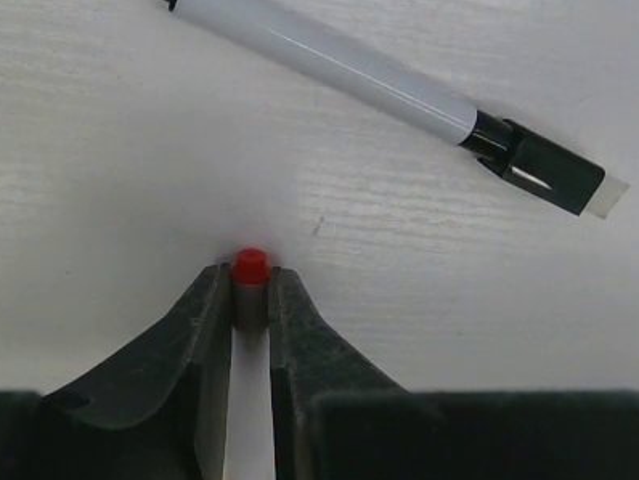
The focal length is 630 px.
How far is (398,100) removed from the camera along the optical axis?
0.133 meters

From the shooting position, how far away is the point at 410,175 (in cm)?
14.6

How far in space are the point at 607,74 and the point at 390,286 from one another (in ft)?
0.229

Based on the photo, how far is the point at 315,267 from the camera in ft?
0.499

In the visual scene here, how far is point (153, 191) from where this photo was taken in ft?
0.450

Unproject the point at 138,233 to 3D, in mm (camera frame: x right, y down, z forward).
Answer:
(-41, -2, 141)

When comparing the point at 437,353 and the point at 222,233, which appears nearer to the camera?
the point at 222,233

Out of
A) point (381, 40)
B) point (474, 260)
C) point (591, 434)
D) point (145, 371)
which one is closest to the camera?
point (591, 434)

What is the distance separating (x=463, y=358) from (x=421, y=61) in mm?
81

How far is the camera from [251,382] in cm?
15.7

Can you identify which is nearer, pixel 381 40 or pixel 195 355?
pixel 195 355

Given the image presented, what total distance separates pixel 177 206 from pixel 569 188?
87 millimetres

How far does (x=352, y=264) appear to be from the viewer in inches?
6.05

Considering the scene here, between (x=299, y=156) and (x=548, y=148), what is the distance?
5.4cm

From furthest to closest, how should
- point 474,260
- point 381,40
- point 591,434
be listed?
point 474,260
point 381,40
point 591,434

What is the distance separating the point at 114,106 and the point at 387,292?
79 mm

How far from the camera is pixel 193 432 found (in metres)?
0.069

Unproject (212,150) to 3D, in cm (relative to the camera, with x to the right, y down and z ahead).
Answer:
(-2.3, -2.0, 13.6)

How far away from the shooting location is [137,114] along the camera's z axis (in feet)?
0.425

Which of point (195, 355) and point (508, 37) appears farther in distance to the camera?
point (508, 37)

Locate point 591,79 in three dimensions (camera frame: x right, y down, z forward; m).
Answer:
(0.061, -0.036, 0.144)

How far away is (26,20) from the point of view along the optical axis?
118 mm

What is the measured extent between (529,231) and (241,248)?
0.071 m
